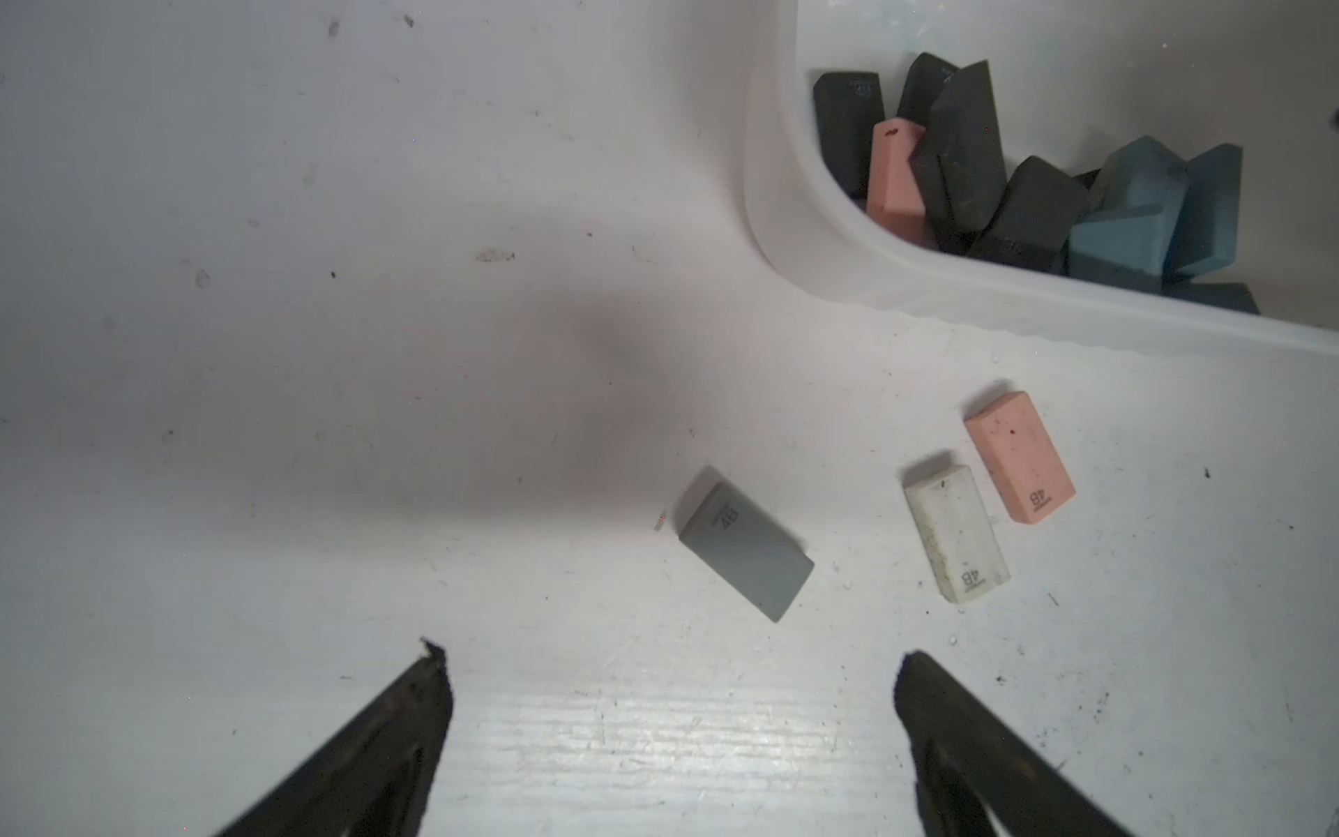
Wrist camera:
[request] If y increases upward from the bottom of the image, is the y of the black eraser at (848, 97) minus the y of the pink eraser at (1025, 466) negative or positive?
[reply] positive
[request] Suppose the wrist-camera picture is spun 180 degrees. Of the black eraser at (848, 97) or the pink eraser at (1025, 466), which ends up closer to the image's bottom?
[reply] the black eraser
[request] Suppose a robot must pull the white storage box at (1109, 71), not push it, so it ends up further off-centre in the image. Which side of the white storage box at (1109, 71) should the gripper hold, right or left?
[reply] right
